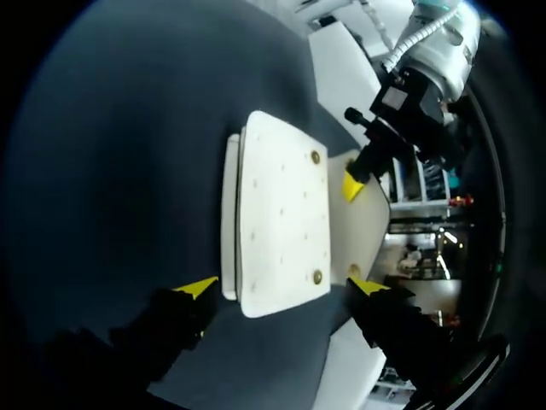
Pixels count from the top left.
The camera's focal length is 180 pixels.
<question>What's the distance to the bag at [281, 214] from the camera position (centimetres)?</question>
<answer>Estimated at 17.5 cm.</answer>
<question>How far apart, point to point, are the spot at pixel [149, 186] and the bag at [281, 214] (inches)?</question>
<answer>roughly 5.2 in</answer>
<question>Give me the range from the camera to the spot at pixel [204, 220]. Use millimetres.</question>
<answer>Roughly 179 mm from the viewpoint.</answer>
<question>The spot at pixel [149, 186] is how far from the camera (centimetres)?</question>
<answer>Roughly 13.6 cm from the viewpoint.</answer>
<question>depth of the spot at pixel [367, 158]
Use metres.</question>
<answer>Somewhere near 0.195 m.</answer>
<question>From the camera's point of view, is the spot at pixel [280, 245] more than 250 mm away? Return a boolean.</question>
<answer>False</answer>
